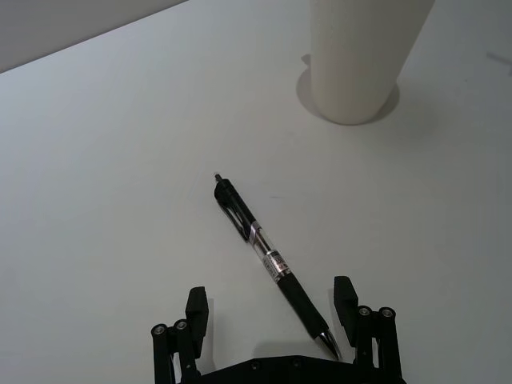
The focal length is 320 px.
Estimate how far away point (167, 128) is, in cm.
30.3
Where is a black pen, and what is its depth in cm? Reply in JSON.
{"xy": [269, 258], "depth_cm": 22.2}
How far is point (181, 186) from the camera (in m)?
0.268
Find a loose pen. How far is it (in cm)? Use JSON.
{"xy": [256, 239], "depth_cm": 23.1}
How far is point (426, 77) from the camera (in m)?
0.326
